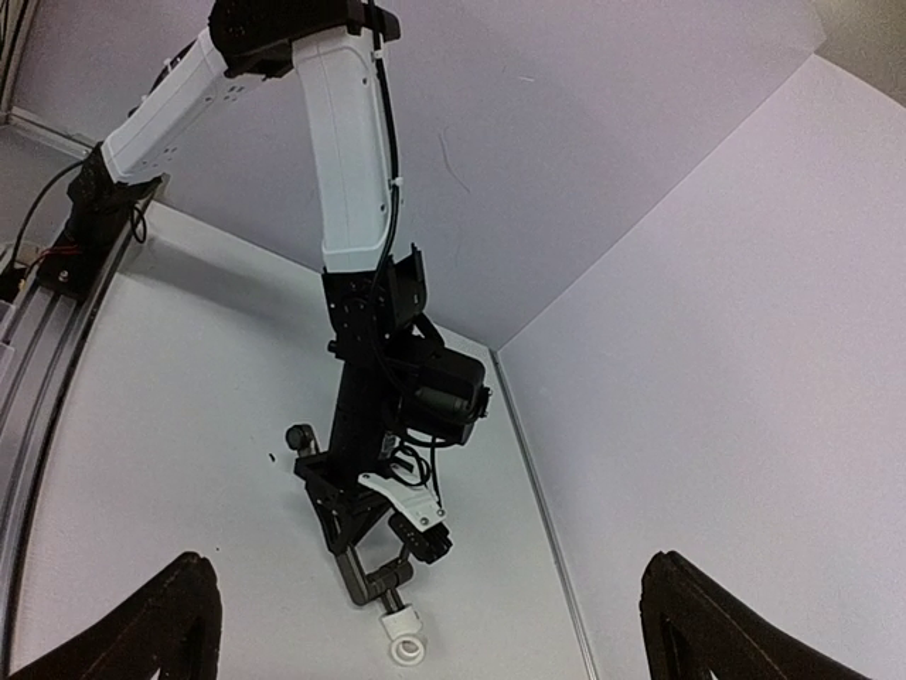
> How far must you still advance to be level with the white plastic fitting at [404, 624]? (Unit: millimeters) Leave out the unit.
210
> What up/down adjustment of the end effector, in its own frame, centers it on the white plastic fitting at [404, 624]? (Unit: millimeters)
down: 376
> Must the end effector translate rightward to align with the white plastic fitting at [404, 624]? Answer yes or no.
no
